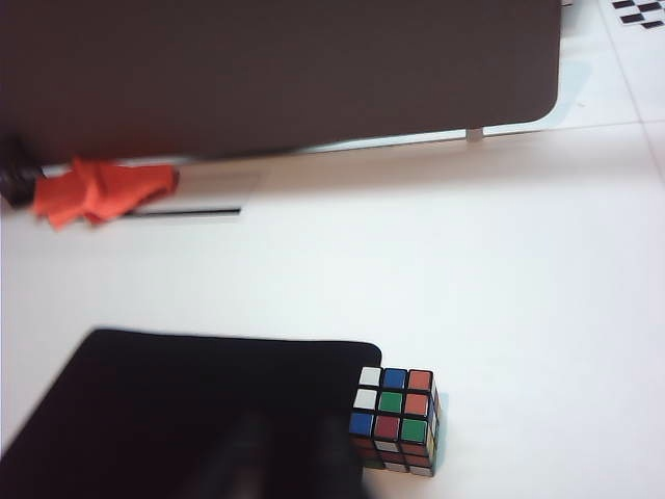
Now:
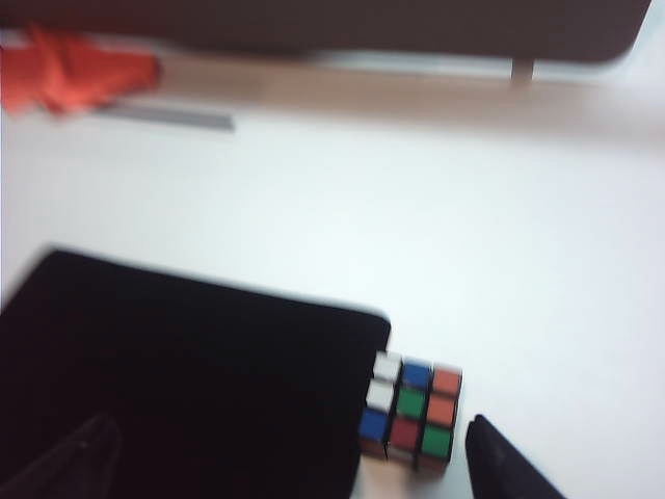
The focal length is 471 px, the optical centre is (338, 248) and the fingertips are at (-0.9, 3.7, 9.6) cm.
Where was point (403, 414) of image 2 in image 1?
[385, 412]
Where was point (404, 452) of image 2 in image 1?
[389, 443]
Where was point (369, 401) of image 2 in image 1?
[356, 406]
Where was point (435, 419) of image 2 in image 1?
[412, 411]
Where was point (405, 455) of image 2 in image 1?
[391, 446]
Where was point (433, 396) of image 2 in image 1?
[409, 394]
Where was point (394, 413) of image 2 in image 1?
[377, 412]
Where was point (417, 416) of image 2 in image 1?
[397, 411]
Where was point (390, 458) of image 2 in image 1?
[384, 461]
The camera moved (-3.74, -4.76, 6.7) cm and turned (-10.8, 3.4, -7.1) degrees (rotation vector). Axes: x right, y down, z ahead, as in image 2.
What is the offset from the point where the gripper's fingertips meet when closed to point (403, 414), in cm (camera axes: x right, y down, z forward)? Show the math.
Same point in image 1: (385, 412)
Lens distortion: small
Without the rotation = (385, 412) rotated by (10.8, -3.4, 7.1) degrees = (341, 320)
Disparity in y = 320 - 414 = -94 px
Pixels from centre = 320 - 248 = 72 px
Depth = (focal length × move down - pixels from centre × move ahead) / disparity = (471 × (-4.76) - 72 × 6.7) / (-94) = (-2241.96 - 482.4) / (-94) = -2724.36 / (-94) = 29.0 cm
Right of the camera = (x - centre x) × depth / focal length = (403 - 338) × 29.0 / 471 = 4.0 cm
Down from the camera = (y - centre y) × depth / focal length = (414 - 248) × 29.0 / 471 = 10.2 cm
From the fingertips = (right, down, depth) - fingertips = (4.0, 10.2, 29.0) - (-0.9, 3.7, 9.6) = (4.9, 6.5, 19.4) cm
If I closed now, would that point be between the fingertips? no
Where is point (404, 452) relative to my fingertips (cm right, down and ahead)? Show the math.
Same point in image 1: (389, 443)
Lens distortion: small
Without the rotation = (389, 443) rotated by (10.8, -3.4, 7.1) degrees = (341, 348)
Disparity in y = 348 - 452 = -104 px
Pixels from centre = 348 - 248 = 100 px
Depth = (focal length × move down - pixels from centre × move ahead) / disparity = (471 × (-4.76) - 100 × 6.7) / (-104) = (-2241.96 - 670) / (-104) = -2911.96 / (-104) = 28.0 cm
Right of the camera = (x - centre x) × depth / focal length = (404 - 338) × 28.0 / 471 = 3.9 cm
Down from the camera = (y - centre y) × depth / focal length = (452 - 248) × 28.0 / 471 = 12.1 cm
From the fingertips = (right, down, depth) - fingertips = (3.9, 12.1, 28.0) - (-0.9, 3.7, 9.6) = (4.8, 8.4, 18.4) cm
If I closed now, would that point be between the fingertips? no
